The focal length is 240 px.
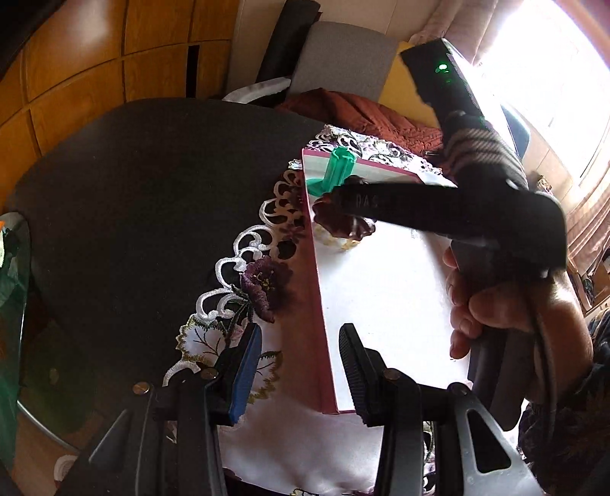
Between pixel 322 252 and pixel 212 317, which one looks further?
pixel 322 252

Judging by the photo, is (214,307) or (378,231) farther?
(378,231)

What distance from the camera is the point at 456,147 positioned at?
0.070 metres

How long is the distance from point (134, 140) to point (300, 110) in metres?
0.571

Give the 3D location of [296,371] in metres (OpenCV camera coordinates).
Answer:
(-0.003, 0.075, 0.157)

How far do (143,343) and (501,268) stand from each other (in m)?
0.220

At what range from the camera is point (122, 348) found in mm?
135

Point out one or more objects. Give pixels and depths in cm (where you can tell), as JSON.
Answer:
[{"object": "box", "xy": [311, 305]}, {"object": "green stand", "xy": [337, 170], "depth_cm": 24.3}, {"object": "white embroidered cloth", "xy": [248, 282], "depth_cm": 18.9}, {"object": "dark round table", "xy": [145, 198], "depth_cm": 22.6}, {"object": "hair clip", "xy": [339, 223], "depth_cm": 20.5}]

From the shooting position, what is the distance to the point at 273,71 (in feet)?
2.610

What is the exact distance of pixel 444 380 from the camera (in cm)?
16.5

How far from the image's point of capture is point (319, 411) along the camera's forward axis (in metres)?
0.142

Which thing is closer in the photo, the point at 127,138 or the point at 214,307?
the point at 214,307

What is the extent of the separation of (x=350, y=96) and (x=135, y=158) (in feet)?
2.402

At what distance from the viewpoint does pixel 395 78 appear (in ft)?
2.141

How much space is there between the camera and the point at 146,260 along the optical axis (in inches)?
7.22

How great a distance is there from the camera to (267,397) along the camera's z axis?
142mm

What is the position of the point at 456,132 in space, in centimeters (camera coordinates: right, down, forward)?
(6.3, -5.4, 6.7)

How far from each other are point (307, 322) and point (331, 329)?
1.9 centimetres
